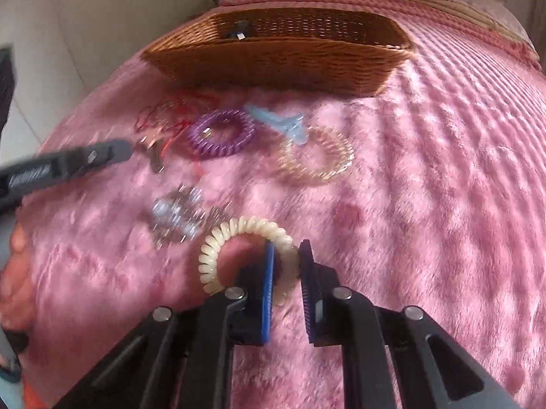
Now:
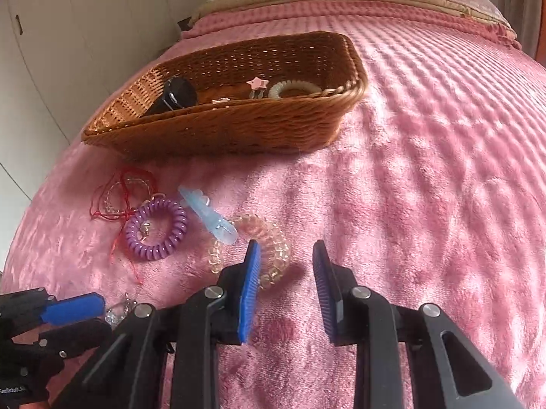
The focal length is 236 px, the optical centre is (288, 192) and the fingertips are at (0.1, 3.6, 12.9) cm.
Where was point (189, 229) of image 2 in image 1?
[256, 134]
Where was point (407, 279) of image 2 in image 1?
[443, 191]
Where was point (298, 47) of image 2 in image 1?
[349, 21]
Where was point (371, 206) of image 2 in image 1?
[412, 139]
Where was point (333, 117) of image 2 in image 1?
[391, 66]
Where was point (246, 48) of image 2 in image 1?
[302, 14]
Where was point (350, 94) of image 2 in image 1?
[405, 51]
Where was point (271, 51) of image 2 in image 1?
[324, 20]
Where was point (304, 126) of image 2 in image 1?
[367, 69]
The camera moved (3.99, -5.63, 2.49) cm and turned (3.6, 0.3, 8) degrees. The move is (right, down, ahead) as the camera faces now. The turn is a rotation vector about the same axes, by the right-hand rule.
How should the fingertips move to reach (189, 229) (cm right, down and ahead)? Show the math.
Same point in image 1: (256, 134)
Lens distortion: small
With the camera's turn undone = (256, 134) rotated by (-3.6, -0.3, -8) degrees = (249, 154)
Parallax in y = 154 − 229 = -75 px
Pixels from centre = 154 − 192 = -38 px
Depth = (focal length × move down − pixels from centre × move ahead) ÷ parallax = (236 × (-5.63) − (-38) × 2.49) ÷ (-75) = (-1328.68 − (-94.62)) ÷ (-75) = -1234.06 ÷ (-75) = 16.5 cm
Right of the camera ≈ -7.5 cm
Down from the camera ≈ 2.8 cm
From the fingertips = (right, down, depth) − fingertips = (-7.5, 2.8, 16.5) − (0.1, 3.6, 12.9) = (-7.6, -0.8, 3.6) cm
Would the fingertips close on that exact spot? no
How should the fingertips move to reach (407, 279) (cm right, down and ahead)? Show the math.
Same point in image 1: (443, 191)
Lens distortion: too large to triangulate
Estimated depth ≈ 11.4 cm
Right of the camera ≈ 6.7 cm
Down from the camera ≈ 4.9 cm
From the fingertips = (right, down, depth) − fingertips = (6.7, 4.9, 11.4) − (0.1, 3.6, 12.9) = (6.6, 1.3, -1.5) cm
Would the fingertips close on that exact spot? no
